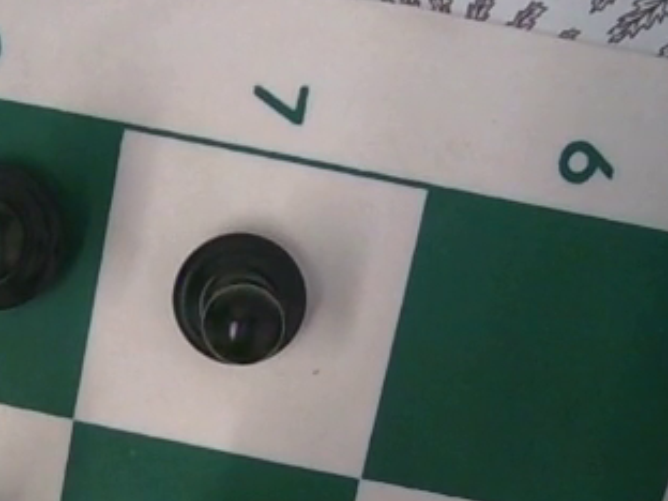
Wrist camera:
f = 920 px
Operator: Estimate how far from the lens the spot at pixel (491, 228) is. Round it.
Robot: 12 cm
Operator: I want to know how far the spot at pixel (320, 67) is from the camera. Round it.
Robot: 11 cm
Operator: What's the distance from my viewpoint to the board near (538, 337)? Round it.
Robot: 12 cm
